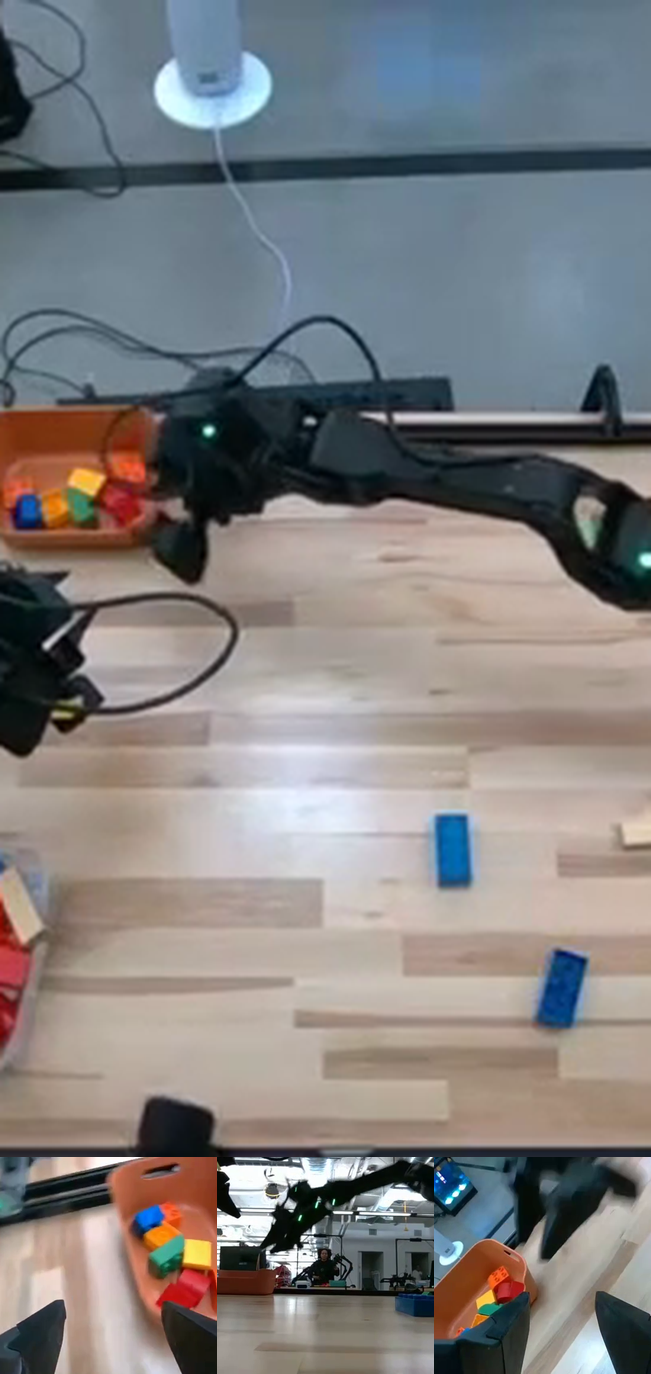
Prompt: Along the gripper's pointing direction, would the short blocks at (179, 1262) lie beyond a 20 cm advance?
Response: nope

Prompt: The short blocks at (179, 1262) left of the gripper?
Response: nope

